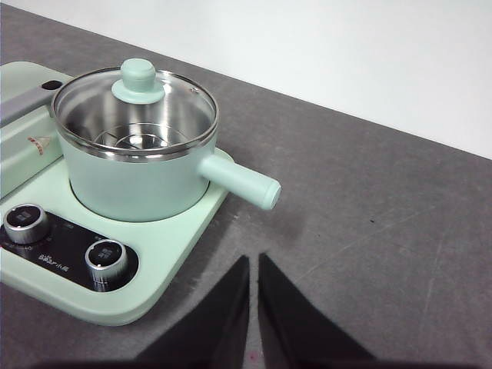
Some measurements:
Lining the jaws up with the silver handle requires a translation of 232 mm left and 19 mm up.
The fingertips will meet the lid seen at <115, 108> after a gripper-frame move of 154 mm left, 9 mm up and 292 mm forward.
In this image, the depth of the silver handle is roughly 347 mm.
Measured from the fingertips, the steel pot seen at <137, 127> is 326 mm away.
